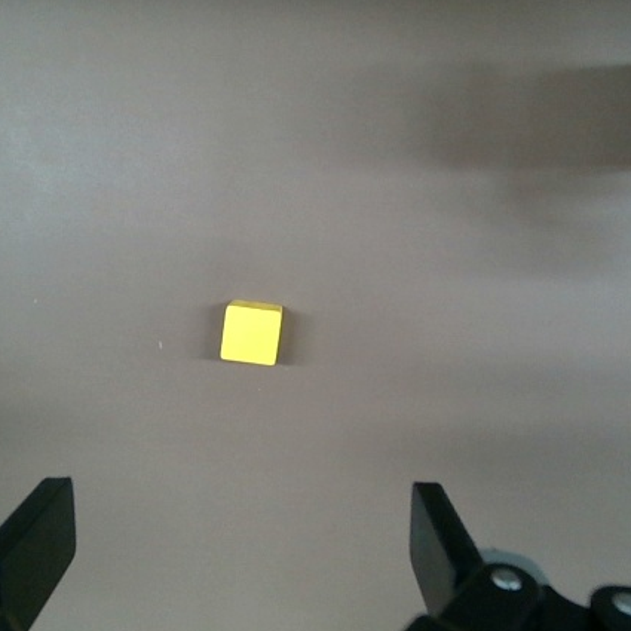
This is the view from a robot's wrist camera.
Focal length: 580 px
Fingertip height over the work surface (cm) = 40
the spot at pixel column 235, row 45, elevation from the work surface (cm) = 0
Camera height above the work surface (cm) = 56
